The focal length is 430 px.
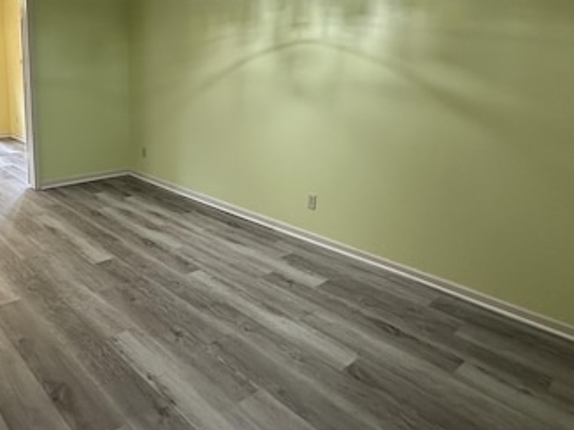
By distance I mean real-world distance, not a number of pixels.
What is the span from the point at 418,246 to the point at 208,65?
2507 mm

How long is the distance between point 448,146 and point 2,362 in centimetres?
275

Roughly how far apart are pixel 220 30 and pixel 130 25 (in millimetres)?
1608

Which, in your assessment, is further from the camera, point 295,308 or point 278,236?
point 278,236

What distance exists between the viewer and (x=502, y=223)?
111 inches

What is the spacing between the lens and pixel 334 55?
3202 millimetres

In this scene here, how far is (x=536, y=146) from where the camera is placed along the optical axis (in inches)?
103

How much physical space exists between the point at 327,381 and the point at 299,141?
194cm

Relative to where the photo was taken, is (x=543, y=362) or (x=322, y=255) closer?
(x=543, y=362)

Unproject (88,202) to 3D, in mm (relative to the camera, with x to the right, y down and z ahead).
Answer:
(-2056, -141, 4226)

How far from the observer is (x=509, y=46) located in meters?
2.55

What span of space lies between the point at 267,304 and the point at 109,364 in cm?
100

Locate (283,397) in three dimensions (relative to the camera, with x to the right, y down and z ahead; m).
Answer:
(-0.05, 0.77, 2.09)

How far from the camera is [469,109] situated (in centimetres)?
276

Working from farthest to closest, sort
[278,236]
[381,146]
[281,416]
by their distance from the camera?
[278,236] > [381,146] > [281,416]

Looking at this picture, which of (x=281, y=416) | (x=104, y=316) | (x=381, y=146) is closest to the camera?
(x=281, y=416)

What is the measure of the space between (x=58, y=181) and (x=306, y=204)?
9.67 feet

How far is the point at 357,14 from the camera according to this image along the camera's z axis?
3.02 metres

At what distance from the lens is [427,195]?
3040 millimetres

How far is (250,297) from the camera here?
283 cm

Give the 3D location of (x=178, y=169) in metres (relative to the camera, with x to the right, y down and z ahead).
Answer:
(-1.25, -0.54, 4.73)

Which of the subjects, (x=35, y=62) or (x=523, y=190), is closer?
(x=523, y=190)

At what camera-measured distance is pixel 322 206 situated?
11.7 feet
